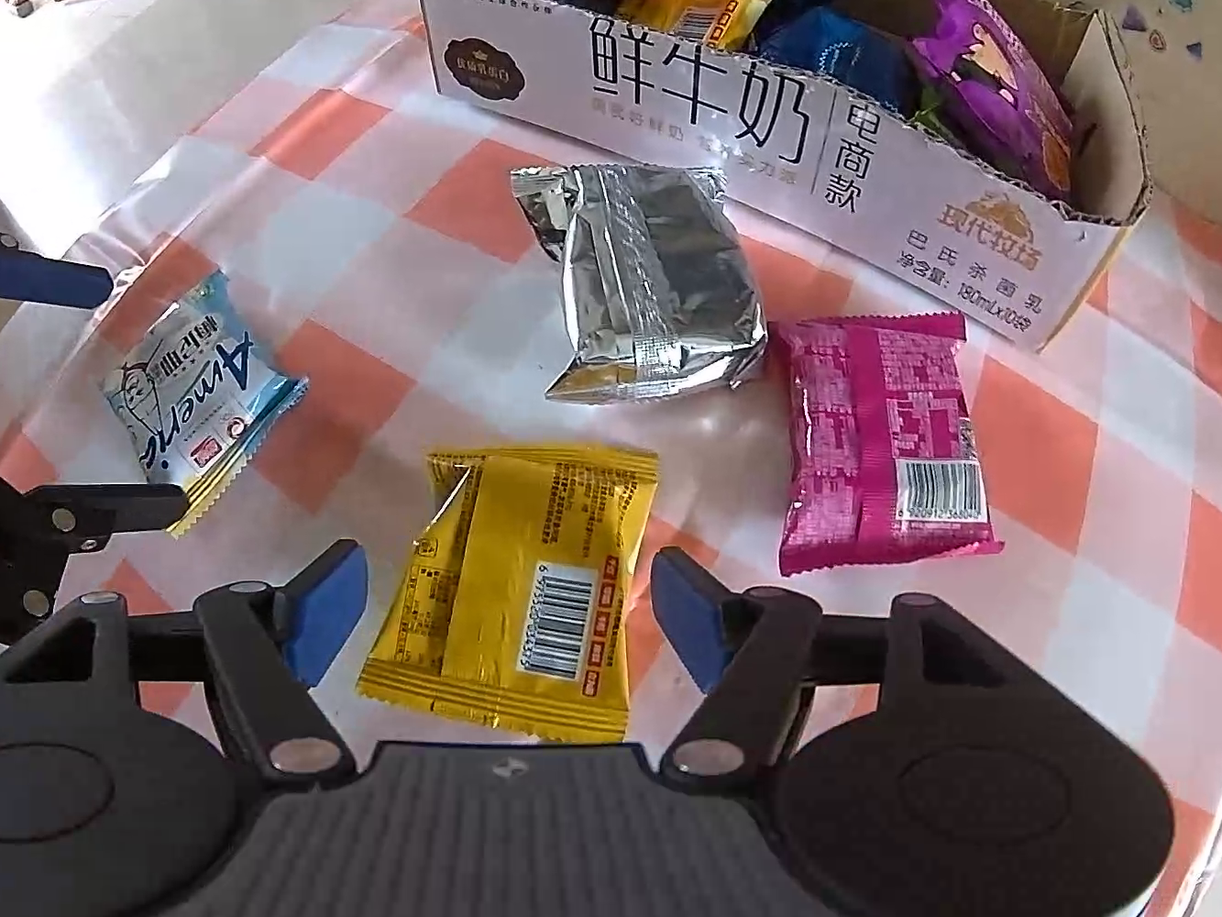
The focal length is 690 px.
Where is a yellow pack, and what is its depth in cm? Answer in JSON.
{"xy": [519, 589], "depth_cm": 16.5}
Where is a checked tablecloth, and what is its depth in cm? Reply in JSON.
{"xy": [362, 194], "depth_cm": 27.2}
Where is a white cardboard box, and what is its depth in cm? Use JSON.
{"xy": [711, 113], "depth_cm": 21.1}
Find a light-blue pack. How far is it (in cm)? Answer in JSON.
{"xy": [191, 387], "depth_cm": 21.4}
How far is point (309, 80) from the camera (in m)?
0.327
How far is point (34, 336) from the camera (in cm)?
27.0
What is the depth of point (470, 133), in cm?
28.1
